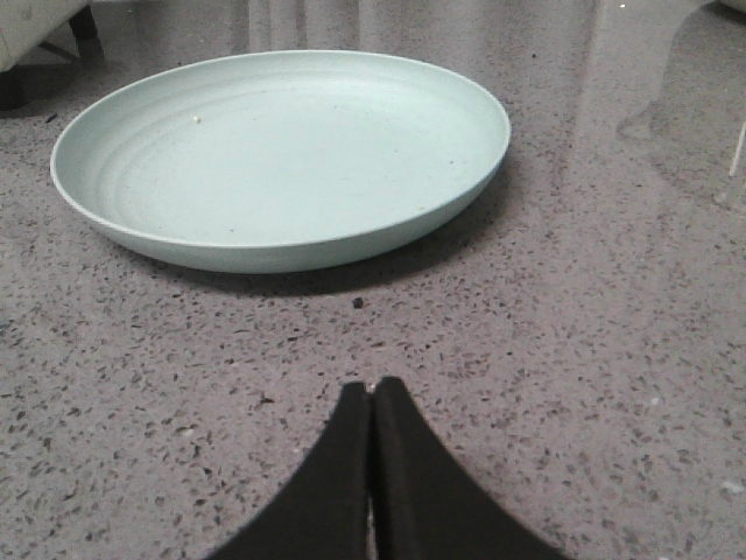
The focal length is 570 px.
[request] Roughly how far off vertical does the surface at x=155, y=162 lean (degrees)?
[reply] 87
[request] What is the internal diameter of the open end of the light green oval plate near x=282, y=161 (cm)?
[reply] 19.5
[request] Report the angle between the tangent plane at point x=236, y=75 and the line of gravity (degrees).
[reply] 40
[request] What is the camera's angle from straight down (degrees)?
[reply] 51
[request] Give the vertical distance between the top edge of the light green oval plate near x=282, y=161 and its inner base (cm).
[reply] 2.4
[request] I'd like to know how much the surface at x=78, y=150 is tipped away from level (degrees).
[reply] 60
